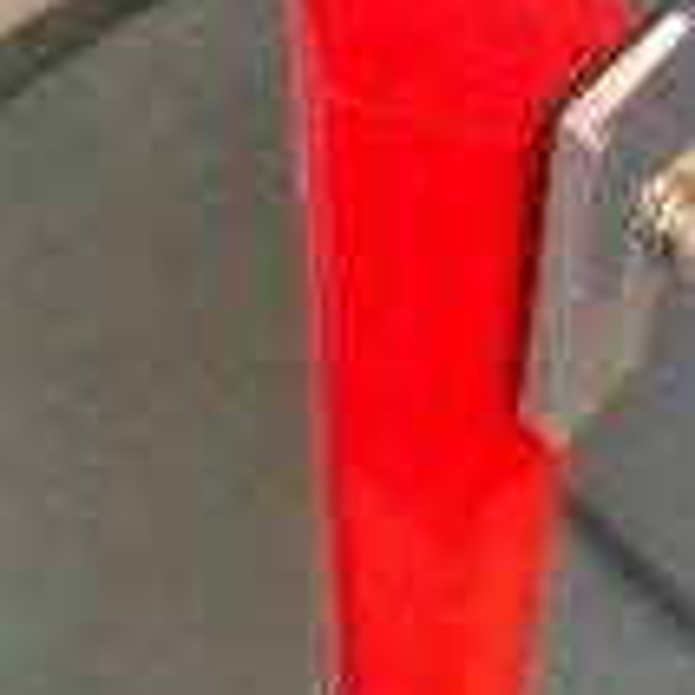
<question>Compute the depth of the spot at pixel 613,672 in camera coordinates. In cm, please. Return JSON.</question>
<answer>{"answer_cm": 41.9}</answer>
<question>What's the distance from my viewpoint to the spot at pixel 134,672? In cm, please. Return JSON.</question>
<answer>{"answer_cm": 36.2}</answer>
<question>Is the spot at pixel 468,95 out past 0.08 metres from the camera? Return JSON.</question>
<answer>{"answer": true}</answer>
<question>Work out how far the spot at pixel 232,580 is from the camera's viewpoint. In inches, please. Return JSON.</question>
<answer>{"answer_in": 15.1}</answer>
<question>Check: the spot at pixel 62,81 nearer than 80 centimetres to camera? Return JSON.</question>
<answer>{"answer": true}</answer>
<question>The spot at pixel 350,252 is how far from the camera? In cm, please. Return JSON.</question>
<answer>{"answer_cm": 14.0}</answer>
